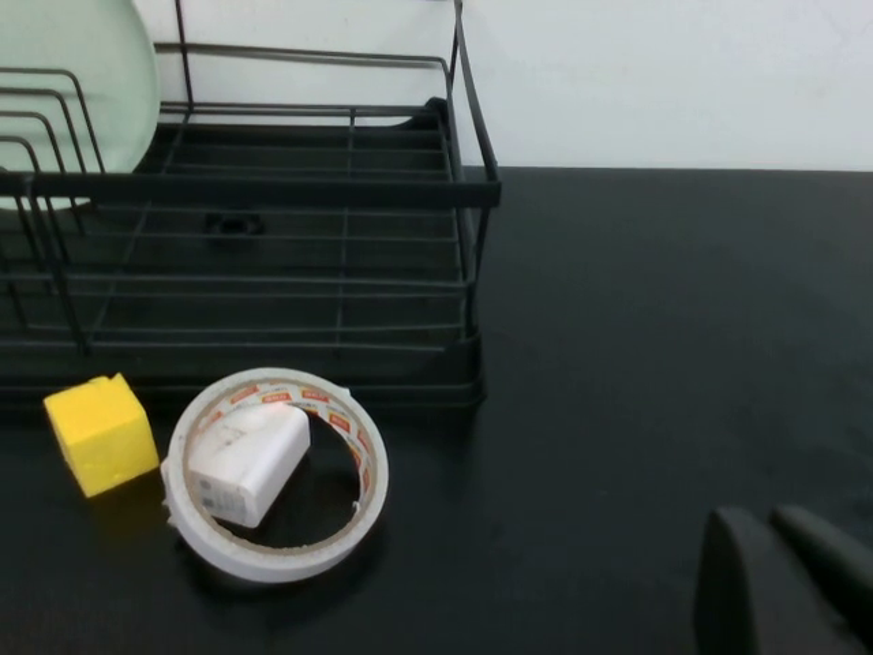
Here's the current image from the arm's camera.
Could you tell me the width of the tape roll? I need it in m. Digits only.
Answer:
0.100
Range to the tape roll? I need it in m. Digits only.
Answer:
0.348
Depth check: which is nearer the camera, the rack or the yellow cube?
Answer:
yellow cube
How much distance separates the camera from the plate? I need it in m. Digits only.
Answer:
0.534
